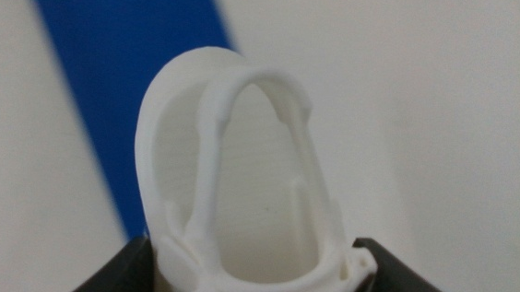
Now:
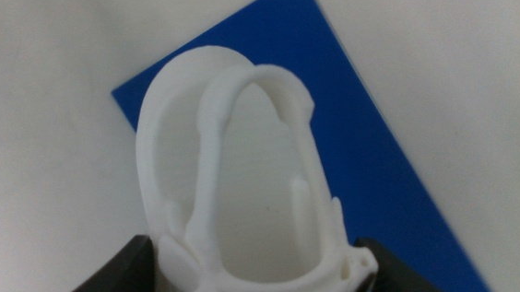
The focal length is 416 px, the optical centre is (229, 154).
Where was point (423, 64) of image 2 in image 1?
[289, 43]
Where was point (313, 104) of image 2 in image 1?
moved
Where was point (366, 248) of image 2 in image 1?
on the gripper
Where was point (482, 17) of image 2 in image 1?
[340, 22]
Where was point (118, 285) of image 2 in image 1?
on the gripper
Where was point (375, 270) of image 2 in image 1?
on the gripper
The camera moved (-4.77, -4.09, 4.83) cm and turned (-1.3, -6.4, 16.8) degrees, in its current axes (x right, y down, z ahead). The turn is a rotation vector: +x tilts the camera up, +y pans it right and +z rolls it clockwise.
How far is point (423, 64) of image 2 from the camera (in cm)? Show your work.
Same point in image 1: (289, 43)
Lens distortion: small
Without the rotation = (289, 43) rotated by (1.3, 6.4, -16.8) degrees = (300, 11)
Disparity in x = 300 - 423 = -123 px
Pixels from centre = 300 - 229 = 71 px
Depth = (focal length * move right - pixels from centre * move ahead) / disparity = (416 * (-4.77) - 71 * 4.83) / (-123) = (-1984.32 - 342.93) / (-123) = -2327.25 / (-123) = 18.9 cm
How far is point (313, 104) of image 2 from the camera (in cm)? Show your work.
Same point in image 1: it moved, so can't triangulate
Depth by eye: about 18.4 cm
